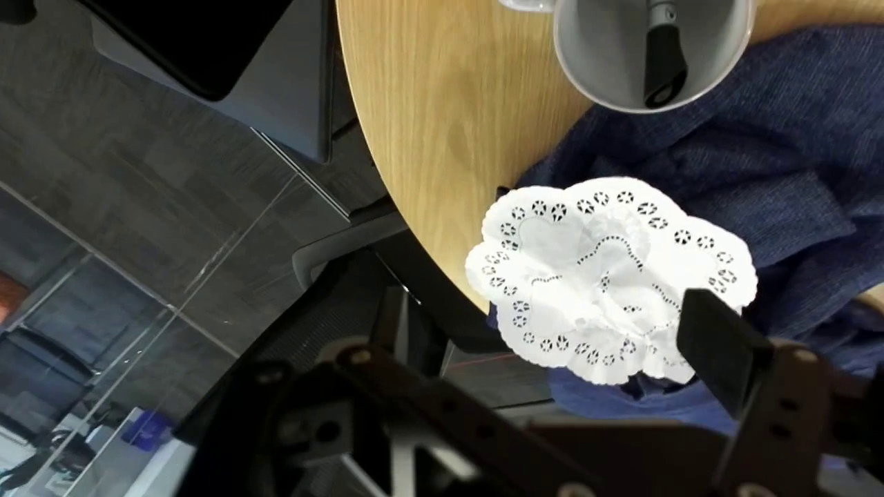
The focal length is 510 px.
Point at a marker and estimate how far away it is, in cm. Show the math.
Pixel: (665, 65)
Endpoints: (645, 53), (683, 55)
Apparent size = √((683 − 645)² + (55 − 53)²) = 38 px
Physical size ≈ 1.9 cm
Distance = focal length × physical size ÷ apparent size = 510 × 1.9 ÷ 38 = 25.5 cm
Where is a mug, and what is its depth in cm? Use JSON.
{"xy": [600, 52], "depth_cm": 29.5}
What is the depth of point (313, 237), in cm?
209.1
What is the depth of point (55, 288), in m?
3.142
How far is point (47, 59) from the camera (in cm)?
183.3
